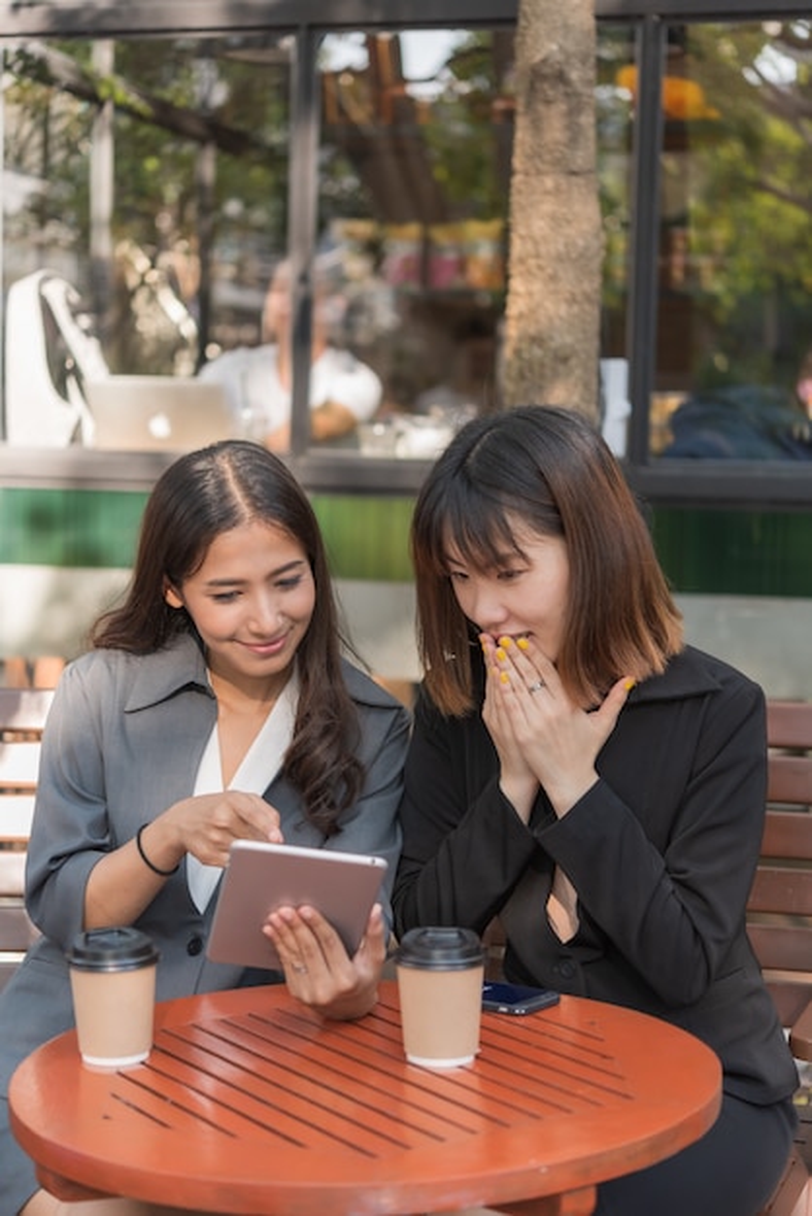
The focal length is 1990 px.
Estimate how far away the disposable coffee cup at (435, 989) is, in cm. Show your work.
Opposite edges: (440, 928), (440, 1069)
Actual span across the view ≈ 16.5 cm
Apparent span = 1069 − 928 = 141 px
Distance = focal length × actual span ÷ apparent span = 1990 × 16.5 ÷ 141 = 232.9 cm
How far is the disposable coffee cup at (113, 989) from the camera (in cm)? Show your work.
Opposite edges: (112, 929), (112, 1069)
Actual span across the view ≈ 16.5 cm
Apparent span = 1069 − 929 = 140 px
Distance = focal length × actual span ÷ apparent span = 1990 × 16.5 ÷ 140 = 234.5 cm
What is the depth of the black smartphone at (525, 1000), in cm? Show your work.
Opposite edges: (482, 990), (557, 1003)
Actual span across the view ≈ 10.2 cm
Apparent span = √((557 − 482)² + (1003 − 990)²) = 76 px
Distance = focal length × actual span ÷ apparent span = 1990 × 10.2 ÷ 76 = 267.1 cm
